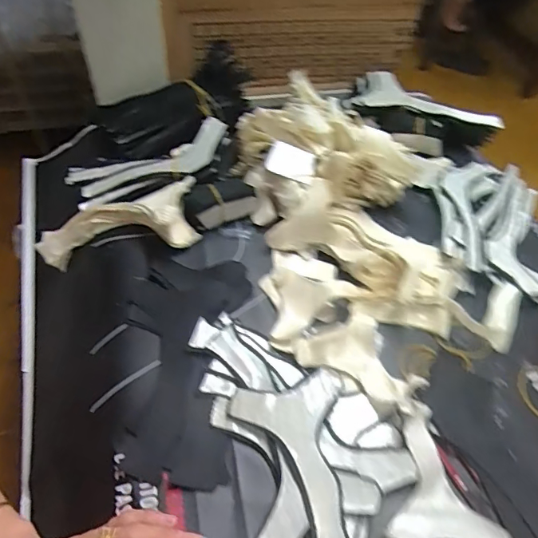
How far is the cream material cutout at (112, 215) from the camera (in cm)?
52.4
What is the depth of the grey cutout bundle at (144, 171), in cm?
54.3
